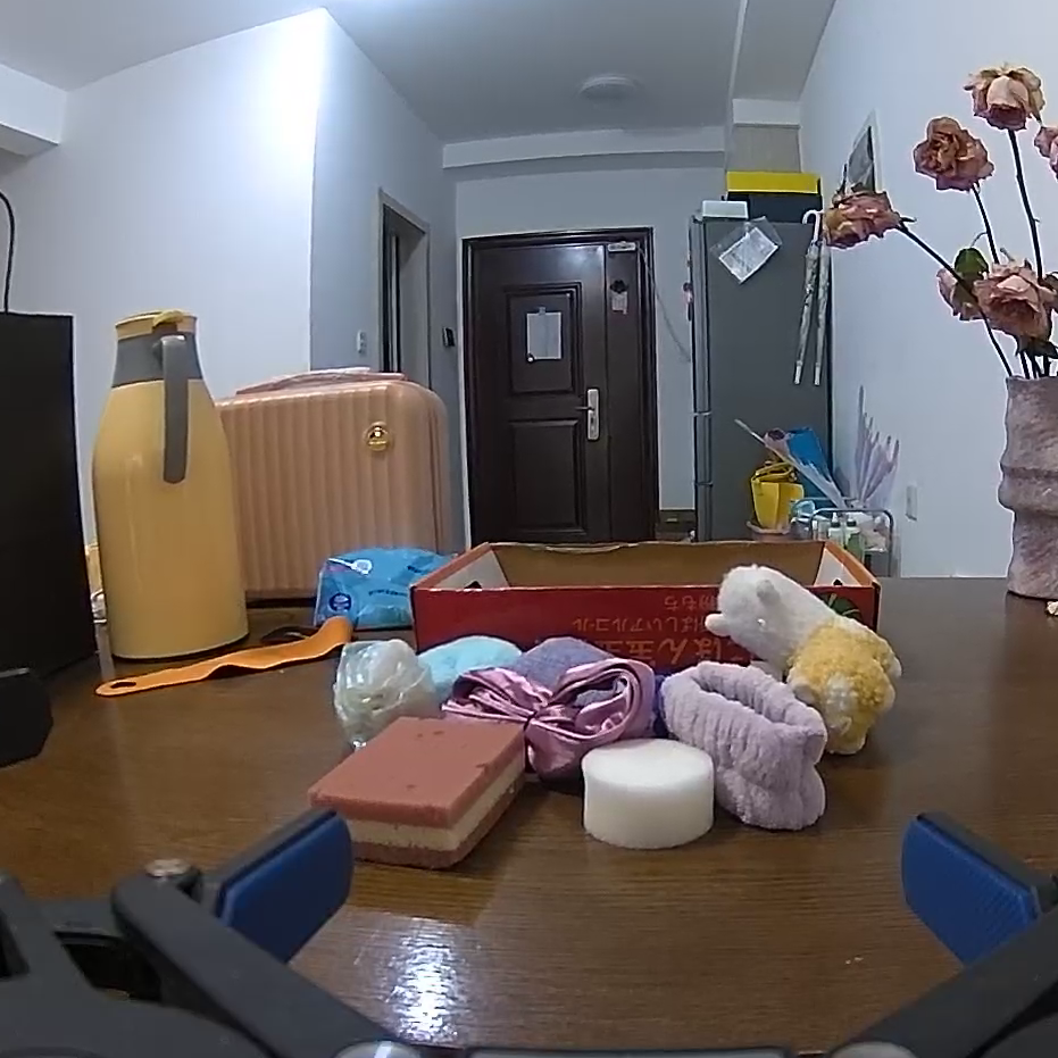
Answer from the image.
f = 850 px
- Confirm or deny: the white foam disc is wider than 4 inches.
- No
